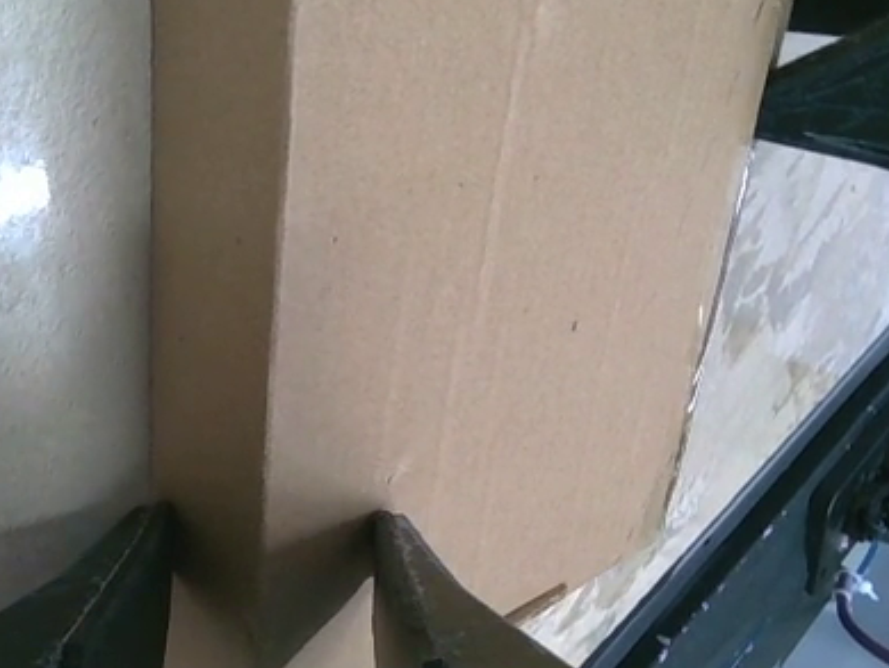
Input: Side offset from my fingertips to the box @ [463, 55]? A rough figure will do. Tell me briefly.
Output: Probably 3 centimetres to the right.
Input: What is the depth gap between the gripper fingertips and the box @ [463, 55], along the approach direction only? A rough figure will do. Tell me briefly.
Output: 3 centimetres from the fingertips.
